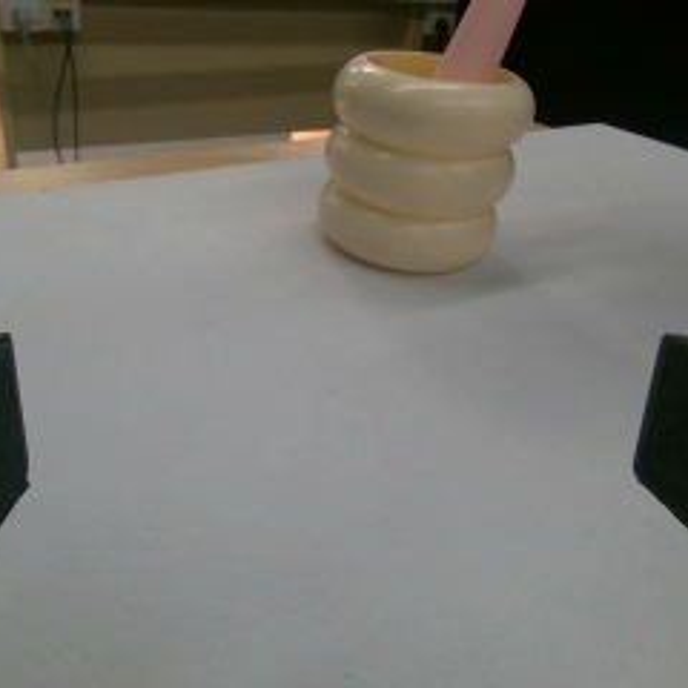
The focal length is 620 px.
What's the actual width across the cup at (422, 167)? Measure in centimetres.
9.7 centimetres
The cup at (422, 167) is how far from the camera? Measure in centimetres.
30.6 centimetres
